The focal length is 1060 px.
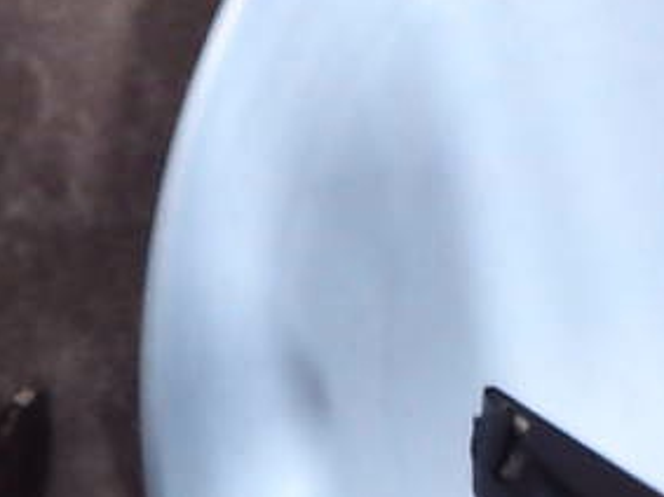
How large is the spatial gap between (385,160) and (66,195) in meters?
0.045

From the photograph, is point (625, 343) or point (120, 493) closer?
point (120, 493)

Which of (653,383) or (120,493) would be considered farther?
(653,383)

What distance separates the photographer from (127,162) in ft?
0.474

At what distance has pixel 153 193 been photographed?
146 mm

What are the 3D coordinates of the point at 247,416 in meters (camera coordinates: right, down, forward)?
(-0.011, 0.022, 0.142)

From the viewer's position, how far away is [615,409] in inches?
6.62

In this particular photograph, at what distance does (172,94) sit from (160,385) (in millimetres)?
41

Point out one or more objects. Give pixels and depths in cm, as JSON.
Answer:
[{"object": "plate", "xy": [622, 116], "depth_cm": 17.1}]

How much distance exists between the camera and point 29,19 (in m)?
0.140

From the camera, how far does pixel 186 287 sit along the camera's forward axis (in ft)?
0.458

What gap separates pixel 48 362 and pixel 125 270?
0.052ft

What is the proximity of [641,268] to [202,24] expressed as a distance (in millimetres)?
78

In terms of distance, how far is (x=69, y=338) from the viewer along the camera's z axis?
14.0 centimetres

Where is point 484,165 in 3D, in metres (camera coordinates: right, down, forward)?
(0.023, -0.012, 0.160)

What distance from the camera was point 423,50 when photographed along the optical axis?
156 millimetres

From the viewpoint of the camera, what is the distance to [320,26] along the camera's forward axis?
0.149 metres
